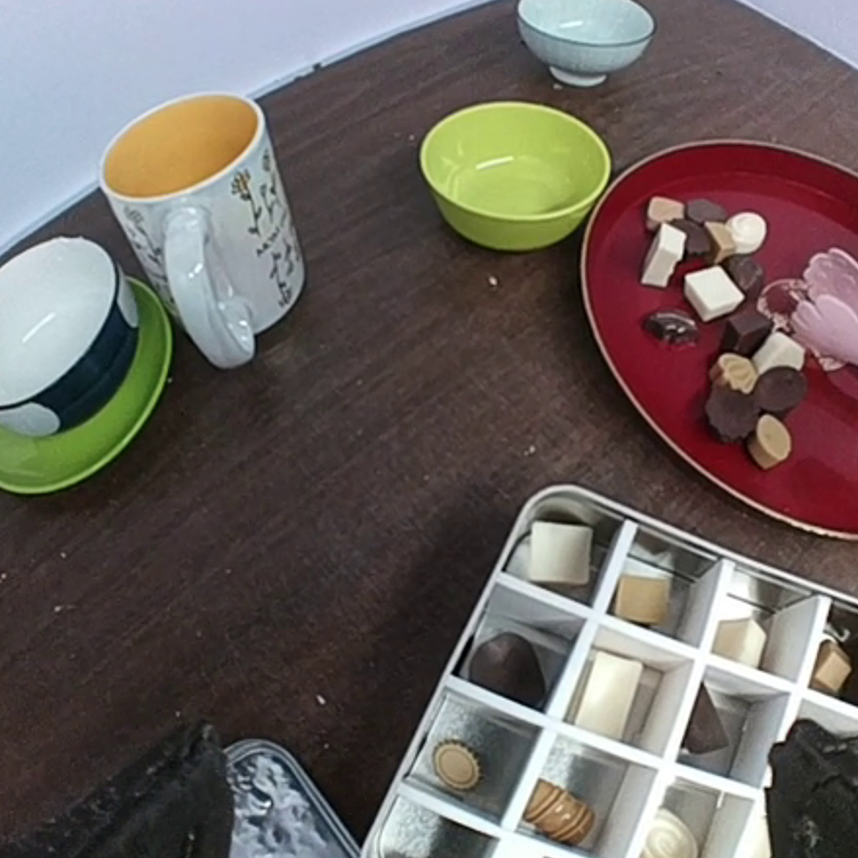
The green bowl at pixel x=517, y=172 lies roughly 391 mm from the fingertips.
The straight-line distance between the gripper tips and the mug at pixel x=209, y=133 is 335 mm.
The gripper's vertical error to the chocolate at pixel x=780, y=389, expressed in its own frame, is 32 mm down.
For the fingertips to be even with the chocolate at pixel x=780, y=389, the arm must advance 252 mm.
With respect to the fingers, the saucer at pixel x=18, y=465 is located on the left.
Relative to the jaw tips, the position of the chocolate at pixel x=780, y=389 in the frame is higher.
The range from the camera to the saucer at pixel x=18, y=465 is 307 mm.
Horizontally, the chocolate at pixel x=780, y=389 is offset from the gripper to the right.
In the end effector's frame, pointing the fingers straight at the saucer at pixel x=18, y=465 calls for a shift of 273 mm left and 59 mm down.
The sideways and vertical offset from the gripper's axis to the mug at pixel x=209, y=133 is 155 mm left and 104 mm up.
